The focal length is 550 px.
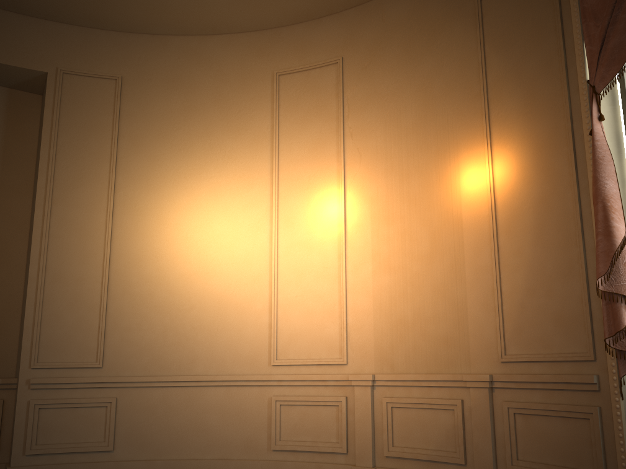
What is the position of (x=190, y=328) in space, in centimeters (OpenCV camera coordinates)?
(-112, 86, 503)

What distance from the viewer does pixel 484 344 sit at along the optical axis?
382 centimetres

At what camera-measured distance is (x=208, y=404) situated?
4.86 m

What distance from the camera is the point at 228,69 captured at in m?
5.60

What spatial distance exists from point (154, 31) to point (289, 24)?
1.36 m

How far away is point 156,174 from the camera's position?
17.7ft

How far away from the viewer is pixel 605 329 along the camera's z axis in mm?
2990

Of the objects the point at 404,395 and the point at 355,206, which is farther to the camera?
the point at 355,206

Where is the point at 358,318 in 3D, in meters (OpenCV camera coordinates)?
(0.39, 0.71, 4.57)

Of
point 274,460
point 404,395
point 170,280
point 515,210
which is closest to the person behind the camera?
point 515,210

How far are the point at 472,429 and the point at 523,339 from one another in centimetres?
76

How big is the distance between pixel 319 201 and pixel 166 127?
1729 mm

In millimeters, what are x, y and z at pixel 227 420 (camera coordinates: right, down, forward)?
(-751, 1639, 4797)

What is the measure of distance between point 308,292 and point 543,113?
2383 mm

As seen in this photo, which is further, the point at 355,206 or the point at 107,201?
the point at 107,201

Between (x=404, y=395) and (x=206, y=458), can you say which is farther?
(x=206, y=458)

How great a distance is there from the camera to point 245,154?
535 cm

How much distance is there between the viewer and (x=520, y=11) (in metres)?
3.99

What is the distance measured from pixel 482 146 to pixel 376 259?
1.25 m

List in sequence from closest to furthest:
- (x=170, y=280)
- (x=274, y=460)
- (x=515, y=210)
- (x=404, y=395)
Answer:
1. (x=515, y=210)
2. (x=404, y=395)
3. (x=274, y=460)
4. (x=170, y=280)

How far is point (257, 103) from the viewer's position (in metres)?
5.45

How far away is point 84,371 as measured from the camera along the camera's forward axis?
4.89 m

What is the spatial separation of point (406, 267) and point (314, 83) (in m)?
2.05
